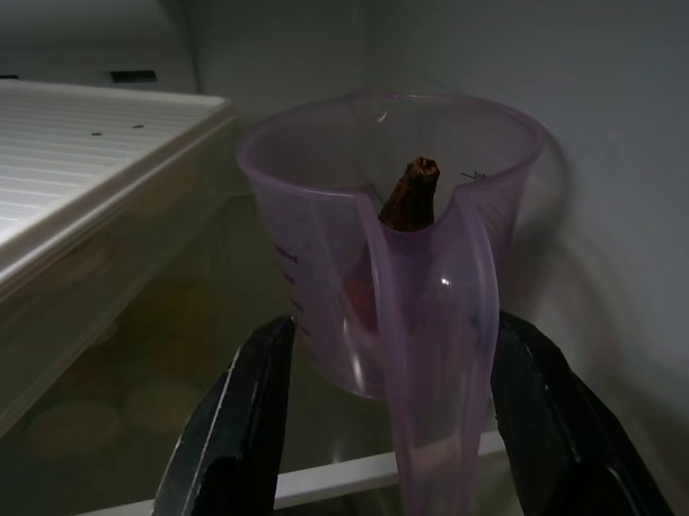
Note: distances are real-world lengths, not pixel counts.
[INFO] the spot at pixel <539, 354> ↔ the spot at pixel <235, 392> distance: 5.4cm
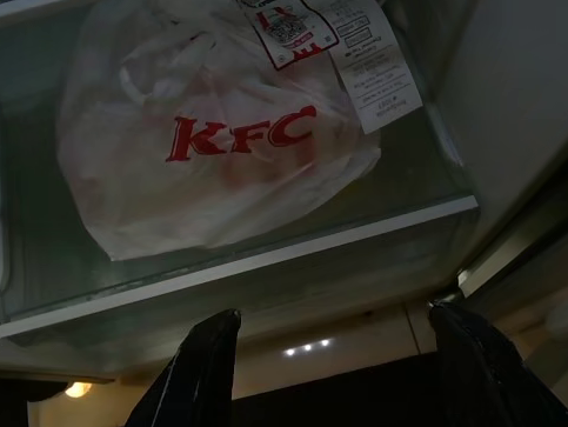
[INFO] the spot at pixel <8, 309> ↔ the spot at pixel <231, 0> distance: 30.9cm
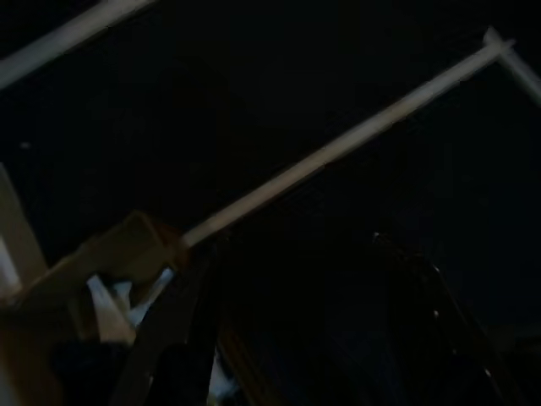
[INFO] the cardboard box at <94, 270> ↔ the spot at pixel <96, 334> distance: 11.8cm
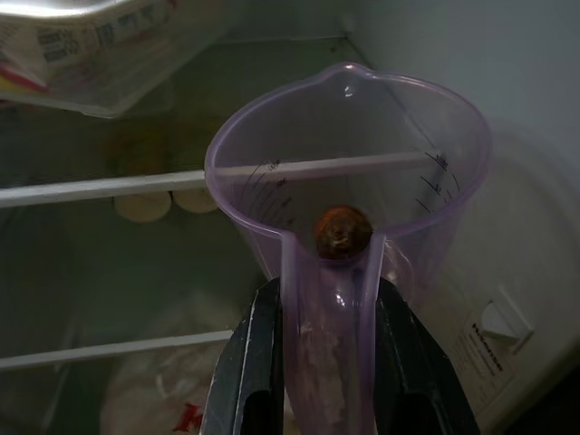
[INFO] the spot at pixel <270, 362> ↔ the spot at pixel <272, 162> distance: 11.2cm
